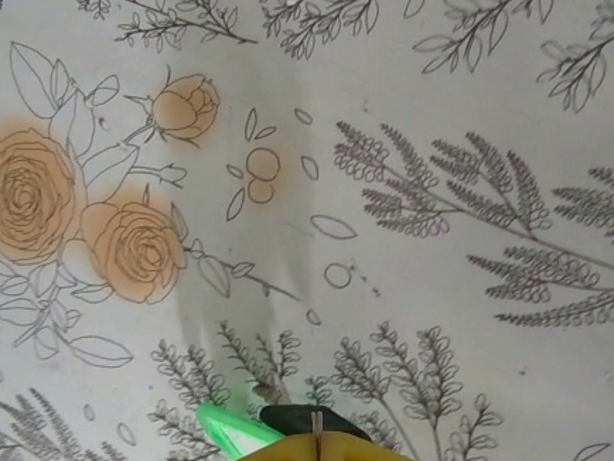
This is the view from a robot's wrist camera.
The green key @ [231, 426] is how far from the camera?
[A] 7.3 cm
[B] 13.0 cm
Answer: [B] 13.0 cm
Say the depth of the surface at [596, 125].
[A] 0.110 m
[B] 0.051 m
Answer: [A] 0.110 m
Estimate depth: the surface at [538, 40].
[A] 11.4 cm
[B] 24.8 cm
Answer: [A] 11.4 cm
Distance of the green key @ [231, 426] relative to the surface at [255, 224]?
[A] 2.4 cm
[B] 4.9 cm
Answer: [B] 4.9 cm
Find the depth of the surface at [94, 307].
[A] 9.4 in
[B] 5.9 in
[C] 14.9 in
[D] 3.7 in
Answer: [B] 5.9 in
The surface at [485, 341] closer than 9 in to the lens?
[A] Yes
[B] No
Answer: [A] Yes
